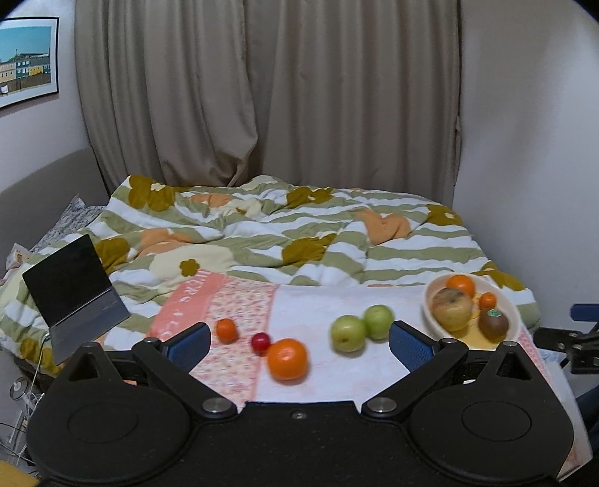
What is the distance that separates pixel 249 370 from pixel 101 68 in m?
1.770

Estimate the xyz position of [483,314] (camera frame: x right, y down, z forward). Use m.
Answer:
(0.311, 0.091, 0.396)

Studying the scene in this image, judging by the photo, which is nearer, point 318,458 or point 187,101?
point 318,458

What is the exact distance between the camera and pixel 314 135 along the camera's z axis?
140.9cm

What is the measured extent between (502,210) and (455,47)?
0.899 m

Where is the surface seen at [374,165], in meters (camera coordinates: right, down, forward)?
(0.422, -0.548, 1.488)

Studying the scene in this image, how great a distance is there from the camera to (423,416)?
0.177 ft

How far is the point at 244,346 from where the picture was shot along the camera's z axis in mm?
408

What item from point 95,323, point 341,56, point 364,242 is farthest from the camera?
point 341,56

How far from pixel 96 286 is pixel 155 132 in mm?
927

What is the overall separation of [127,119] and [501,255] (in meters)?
2.034

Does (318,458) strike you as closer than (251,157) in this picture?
Yes

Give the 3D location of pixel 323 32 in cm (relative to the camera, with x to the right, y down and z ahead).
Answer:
(11.3, -112.5, 103.3)

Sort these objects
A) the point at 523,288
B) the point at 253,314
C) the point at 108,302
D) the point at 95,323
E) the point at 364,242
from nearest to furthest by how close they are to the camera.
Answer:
the point at 253,314 → the point at 523,288 → the point at 95,323 → the point at 108,302 → the point at 364,242

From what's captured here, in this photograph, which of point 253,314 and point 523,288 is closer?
point 253,314

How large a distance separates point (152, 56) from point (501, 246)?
193.2cm

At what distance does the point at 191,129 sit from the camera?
125.9 centimetres

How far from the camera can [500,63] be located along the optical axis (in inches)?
28.88

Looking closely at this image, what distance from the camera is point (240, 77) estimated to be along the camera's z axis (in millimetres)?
1120

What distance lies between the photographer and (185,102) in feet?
3.855

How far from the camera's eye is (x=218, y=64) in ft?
3.524

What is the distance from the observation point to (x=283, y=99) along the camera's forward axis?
1.257 meters

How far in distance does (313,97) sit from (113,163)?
4.073ft
